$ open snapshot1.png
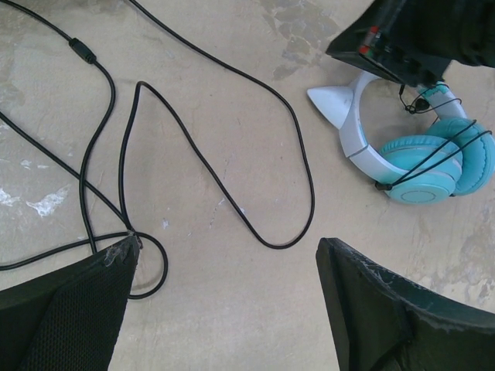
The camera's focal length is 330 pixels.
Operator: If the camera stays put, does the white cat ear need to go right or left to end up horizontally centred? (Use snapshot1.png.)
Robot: left
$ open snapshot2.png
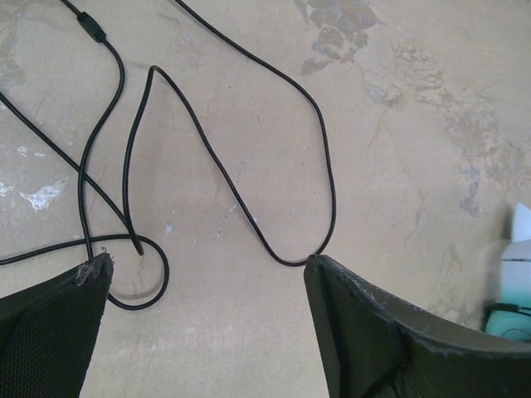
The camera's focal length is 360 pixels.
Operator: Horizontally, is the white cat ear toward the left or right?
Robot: right
